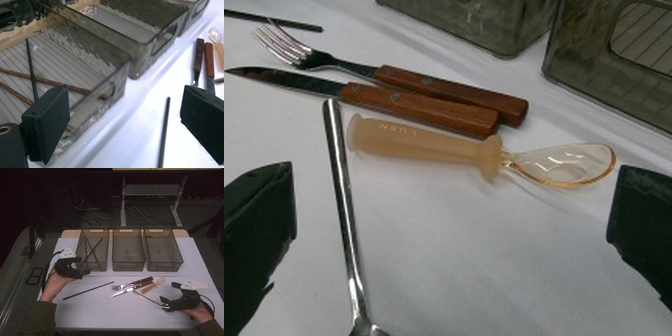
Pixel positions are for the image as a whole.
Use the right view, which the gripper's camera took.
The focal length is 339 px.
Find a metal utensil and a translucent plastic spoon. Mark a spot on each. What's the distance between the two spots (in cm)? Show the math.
Metal utensil: pixel (343, 196), depth ≈ 16.7 cm
Translucent plastic spoon: pixel (453, 148), depth ≈ 16.9 cm
Difference across the image ≈ 6.0 cm
Depth difference = 16.9 - 16.7 = 0.2 cm
Straight-line distance = sqrt(difference across the image^2 + depth difference^2) = sqrt(6.0^2 + 0.2^2) = 6.0 cm
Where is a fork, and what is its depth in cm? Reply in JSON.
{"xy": [399, 79], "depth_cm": 20.9}
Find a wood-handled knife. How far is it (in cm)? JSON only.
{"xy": [383, 98], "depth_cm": 19.8}
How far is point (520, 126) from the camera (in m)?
0.187
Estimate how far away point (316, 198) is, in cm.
16.7
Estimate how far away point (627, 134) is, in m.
0.177
